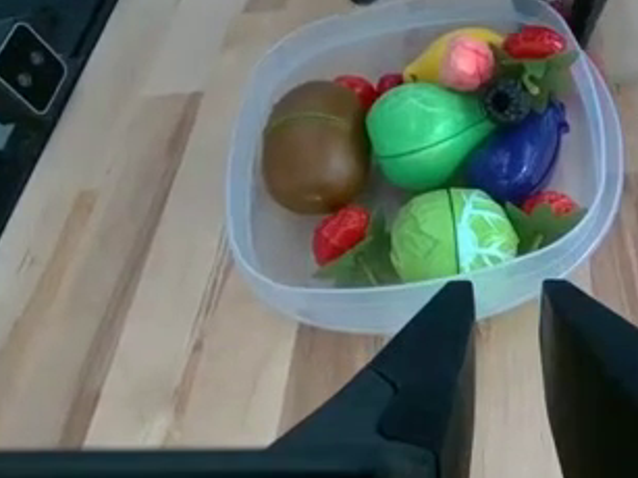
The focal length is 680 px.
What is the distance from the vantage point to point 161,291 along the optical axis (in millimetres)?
353

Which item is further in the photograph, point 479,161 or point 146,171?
point 146,171

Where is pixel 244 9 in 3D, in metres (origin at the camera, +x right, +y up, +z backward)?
(-0.048, 0.152, -0.458)

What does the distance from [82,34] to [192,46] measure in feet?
0.273

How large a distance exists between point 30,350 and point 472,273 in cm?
22.6

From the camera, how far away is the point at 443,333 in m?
0.084

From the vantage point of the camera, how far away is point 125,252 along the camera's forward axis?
0.375m

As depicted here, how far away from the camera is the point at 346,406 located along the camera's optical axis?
68 mm

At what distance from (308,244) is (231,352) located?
0.059 m

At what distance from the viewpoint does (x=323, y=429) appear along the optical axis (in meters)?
0.064

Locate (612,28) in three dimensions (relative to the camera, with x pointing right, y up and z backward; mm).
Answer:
(163, 118, -351)

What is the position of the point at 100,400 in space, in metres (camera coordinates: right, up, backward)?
(-0.095, -0.071, -0.332)

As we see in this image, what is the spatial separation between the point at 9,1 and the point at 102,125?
1.968 m

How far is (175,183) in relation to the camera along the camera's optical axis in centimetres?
38.9

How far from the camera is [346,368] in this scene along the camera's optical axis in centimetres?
29.8

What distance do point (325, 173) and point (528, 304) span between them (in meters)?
0.106

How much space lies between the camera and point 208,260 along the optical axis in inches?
13.92

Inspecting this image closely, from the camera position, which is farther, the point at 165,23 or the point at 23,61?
the point at 165,23

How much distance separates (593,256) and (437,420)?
24.7cm

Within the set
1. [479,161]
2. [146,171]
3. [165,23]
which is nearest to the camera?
[479,161]

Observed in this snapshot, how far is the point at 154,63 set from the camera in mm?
454

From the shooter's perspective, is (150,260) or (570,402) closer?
(570,402)

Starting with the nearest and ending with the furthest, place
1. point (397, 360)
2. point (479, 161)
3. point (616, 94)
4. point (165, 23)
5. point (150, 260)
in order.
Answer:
point (397, 360)
point (479, 161)
point (616, 94)
point (150, 260)
point (165, 23)
